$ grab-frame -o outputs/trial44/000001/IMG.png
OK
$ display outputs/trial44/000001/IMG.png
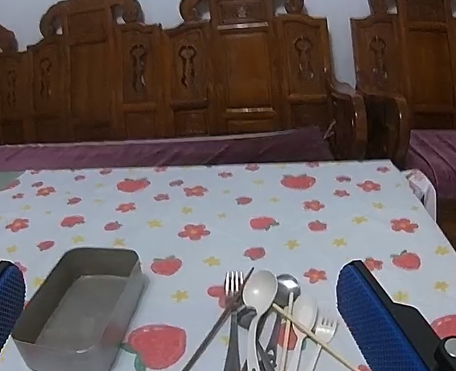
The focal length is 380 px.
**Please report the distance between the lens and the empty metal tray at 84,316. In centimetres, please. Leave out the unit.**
48.5

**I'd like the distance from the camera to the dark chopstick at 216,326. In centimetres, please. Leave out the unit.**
46.7

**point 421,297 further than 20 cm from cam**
yes

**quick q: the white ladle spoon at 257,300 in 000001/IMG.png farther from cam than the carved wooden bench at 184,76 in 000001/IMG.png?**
no

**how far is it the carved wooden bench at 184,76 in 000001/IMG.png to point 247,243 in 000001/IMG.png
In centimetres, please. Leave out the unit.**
109.0

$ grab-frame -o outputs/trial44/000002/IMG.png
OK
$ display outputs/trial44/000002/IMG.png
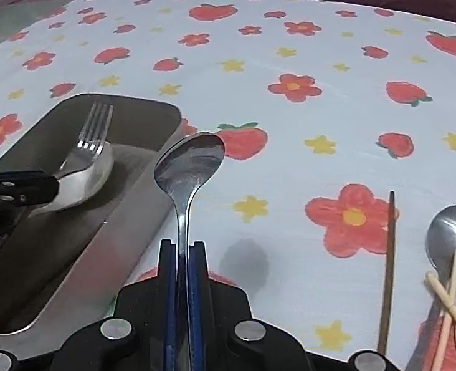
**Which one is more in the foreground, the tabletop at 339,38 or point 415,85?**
point 415,85

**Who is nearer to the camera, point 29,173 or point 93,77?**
point 29,173

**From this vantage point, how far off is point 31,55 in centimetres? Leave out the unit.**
53.3

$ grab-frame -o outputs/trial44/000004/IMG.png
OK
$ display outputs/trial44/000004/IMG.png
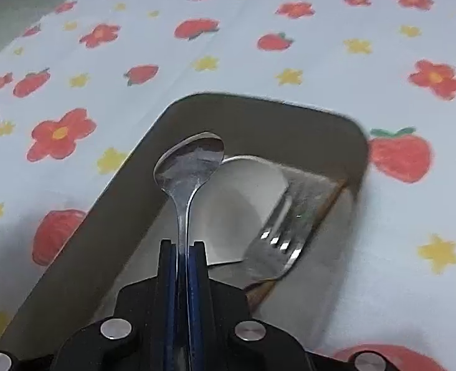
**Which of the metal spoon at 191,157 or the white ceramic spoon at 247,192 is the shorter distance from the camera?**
metal spoon

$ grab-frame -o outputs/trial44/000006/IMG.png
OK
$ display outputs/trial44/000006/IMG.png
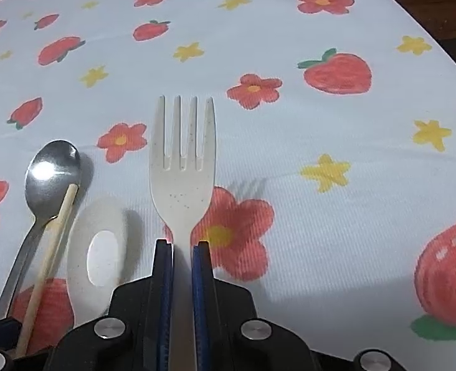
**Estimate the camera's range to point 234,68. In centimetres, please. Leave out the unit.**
27.3

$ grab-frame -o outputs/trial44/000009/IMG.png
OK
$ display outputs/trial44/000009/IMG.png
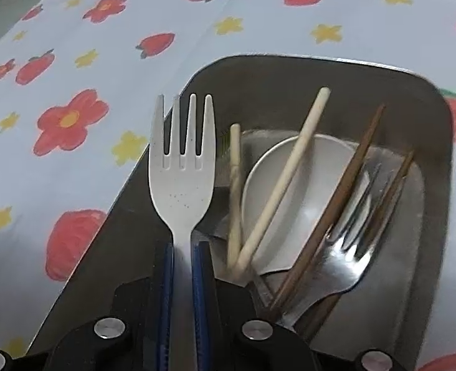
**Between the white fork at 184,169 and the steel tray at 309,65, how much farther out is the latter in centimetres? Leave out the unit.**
2.7

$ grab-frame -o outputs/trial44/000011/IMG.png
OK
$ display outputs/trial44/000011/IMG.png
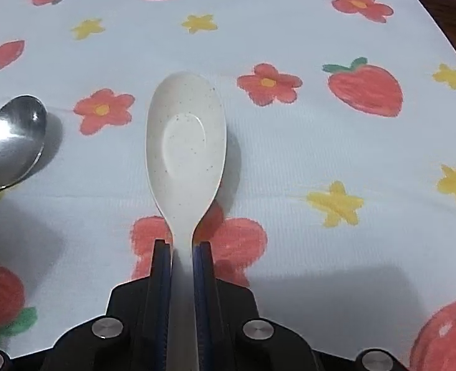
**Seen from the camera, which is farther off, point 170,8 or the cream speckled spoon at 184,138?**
point 170,8

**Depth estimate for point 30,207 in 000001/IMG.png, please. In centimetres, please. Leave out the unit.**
80.6

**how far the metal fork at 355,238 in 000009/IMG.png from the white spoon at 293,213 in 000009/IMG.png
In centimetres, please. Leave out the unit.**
3.0

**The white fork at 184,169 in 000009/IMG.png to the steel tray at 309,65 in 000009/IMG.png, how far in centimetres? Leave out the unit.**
7.9

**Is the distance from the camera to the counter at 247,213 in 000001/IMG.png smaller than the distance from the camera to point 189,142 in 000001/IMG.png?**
yes

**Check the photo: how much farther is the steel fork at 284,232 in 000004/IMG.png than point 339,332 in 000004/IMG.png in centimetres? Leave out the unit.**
3.1

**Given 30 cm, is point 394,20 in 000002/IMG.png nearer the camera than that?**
no

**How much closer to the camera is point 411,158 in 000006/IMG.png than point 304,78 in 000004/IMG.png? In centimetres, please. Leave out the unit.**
11.7

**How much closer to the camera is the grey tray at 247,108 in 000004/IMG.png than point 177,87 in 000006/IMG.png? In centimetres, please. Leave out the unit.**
4.2

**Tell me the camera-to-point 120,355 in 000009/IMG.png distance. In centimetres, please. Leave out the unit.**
7.4

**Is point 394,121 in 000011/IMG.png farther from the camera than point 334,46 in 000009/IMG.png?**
no

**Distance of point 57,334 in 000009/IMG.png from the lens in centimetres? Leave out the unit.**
12.5

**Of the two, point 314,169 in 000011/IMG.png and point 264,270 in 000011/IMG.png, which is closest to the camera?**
point 264,270 in 000011/IMG.png

